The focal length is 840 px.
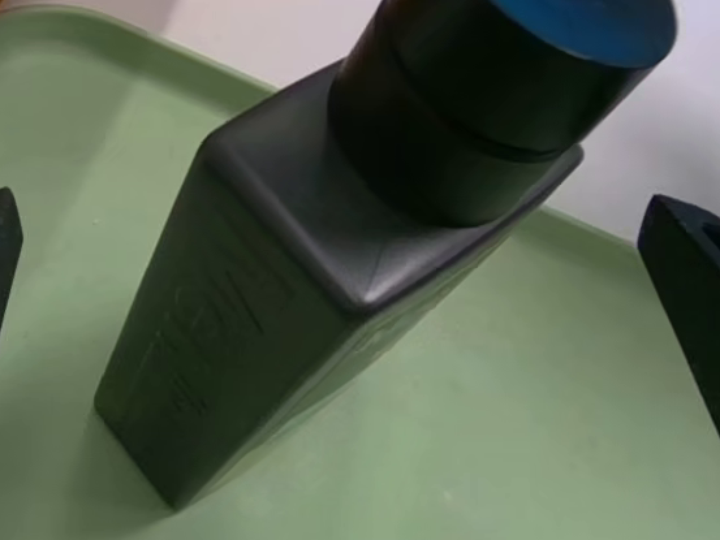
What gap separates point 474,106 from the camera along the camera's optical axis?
10.0 centimetres

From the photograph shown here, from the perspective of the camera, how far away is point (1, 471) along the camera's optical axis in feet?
0.565

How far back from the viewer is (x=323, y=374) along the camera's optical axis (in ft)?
0.399

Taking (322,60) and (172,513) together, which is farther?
(322,60)

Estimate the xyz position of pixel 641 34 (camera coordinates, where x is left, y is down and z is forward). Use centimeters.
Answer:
(-3.2, -2.7, 9.8)

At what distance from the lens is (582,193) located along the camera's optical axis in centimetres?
29.6

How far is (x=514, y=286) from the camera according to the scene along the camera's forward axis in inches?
10.21

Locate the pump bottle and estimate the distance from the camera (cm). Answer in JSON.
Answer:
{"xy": [270, 289], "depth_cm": 11.4}

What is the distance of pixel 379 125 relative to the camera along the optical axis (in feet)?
0.357

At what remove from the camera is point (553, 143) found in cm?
10.6

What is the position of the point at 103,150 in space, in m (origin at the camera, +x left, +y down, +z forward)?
(0.070, -0.033, 0.222)

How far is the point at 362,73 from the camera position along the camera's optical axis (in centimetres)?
10.9

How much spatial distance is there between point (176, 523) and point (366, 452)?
5.1 cm

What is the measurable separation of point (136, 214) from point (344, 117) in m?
0.118

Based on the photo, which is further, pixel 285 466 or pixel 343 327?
pixel 285 466

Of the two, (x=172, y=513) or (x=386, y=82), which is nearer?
(x=386, y=82)

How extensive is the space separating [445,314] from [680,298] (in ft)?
0.418

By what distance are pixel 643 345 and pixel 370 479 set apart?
0.107 m
